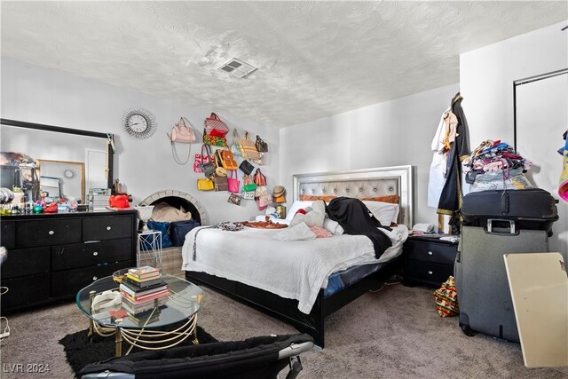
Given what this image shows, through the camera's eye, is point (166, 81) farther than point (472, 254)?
Yes

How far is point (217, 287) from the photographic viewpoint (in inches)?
109

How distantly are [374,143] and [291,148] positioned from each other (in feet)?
5.49

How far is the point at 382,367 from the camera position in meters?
1.70

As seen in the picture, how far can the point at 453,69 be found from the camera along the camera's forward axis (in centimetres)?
305

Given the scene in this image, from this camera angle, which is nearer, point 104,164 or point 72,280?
point 72,280

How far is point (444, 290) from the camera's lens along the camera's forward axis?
250cm

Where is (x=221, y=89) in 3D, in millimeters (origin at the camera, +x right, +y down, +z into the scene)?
(-812, -1302, 3594)

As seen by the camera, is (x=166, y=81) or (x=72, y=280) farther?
(x=166, y=81)

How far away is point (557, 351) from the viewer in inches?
66.1

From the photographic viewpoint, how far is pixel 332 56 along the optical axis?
2.76 metres

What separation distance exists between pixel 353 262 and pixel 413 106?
8.31 feet

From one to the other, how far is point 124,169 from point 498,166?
3.98 m

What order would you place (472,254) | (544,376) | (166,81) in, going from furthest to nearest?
(166,81) → (472,254) → (544,376)

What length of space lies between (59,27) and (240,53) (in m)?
1.50

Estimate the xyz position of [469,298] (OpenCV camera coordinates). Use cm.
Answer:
(139, 82, 208)

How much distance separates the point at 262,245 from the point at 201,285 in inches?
47.5

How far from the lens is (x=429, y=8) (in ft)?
6.80

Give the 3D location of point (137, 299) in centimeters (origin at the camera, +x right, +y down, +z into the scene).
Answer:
(-91, 68, 171)

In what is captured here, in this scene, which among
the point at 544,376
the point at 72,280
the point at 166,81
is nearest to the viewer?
the point at 544,376

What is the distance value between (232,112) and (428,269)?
3582mm

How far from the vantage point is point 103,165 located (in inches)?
134

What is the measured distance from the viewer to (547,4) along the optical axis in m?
2.04
